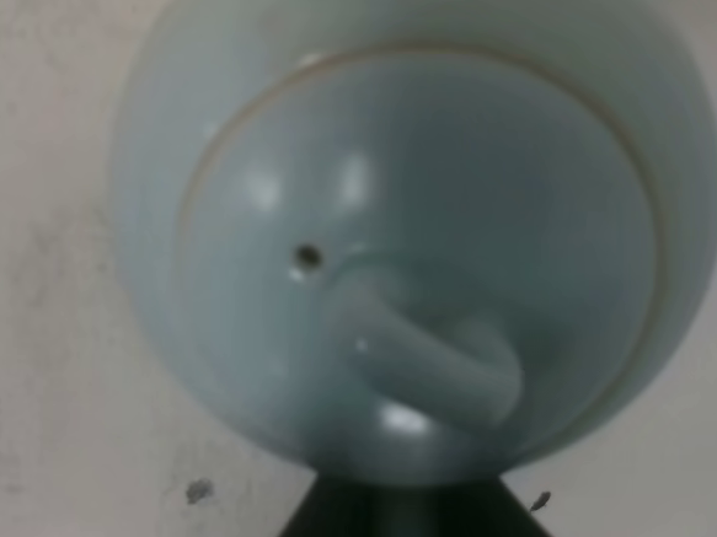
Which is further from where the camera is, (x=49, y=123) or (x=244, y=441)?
(x=244, y=441)

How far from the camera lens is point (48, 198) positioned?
0.602 ft

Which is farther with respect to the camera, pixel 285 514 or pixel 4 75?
pixel 285 514

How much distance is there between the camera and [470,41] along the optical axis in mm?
189

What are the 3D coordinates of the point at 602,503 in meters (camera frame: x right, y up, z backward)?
(0.108, -0.104, -0.332)

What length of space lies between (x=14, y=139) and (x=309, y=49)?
0.233 ft

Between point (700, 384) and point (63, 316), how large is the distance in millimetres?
252

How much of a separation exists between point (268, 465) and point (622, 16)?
17.6 cm

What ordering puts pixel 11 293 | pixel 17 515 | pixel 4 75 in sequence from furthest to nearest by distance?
pixel 17 515 → pixel 11 293 → pixel 4 75

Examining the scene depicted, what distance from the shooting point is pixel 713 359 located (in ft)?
1.02

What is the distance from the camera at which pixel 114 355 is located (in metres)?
0.21

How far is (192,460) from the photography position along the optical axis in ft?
0.78

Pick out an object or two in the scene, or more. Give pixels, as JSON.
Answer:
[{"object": "blue porcelain teapot", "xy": [417, 221]}]

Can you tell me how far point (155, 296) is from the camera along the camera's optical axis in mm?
199

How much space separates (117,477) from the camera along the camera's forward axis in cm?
23.1

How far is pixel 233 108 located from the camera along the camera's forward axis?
0.18 m

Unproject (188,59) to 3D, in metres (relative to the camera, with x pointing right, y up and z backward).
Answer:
(-0.040, 0.049, -0.178)

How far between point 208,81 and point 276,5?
0.02 metres
